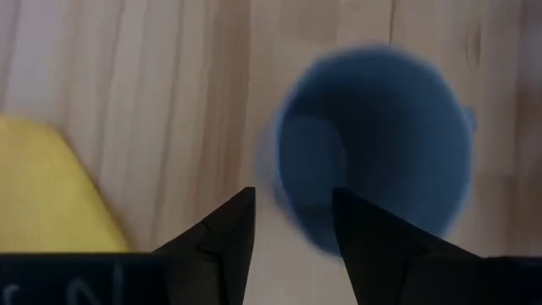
Q: Is the statement 'the grey-blue handled mug at (369, 131) is to the left of the gripper, as the camera sees it' false or true?
a. true
b. false
A: b.
Q: If the grey-blue handled mug at (369, 131) were pushed directly away from the centre of the photo, which way would it move in the image, right or left?
a. right
b. left
A: a.
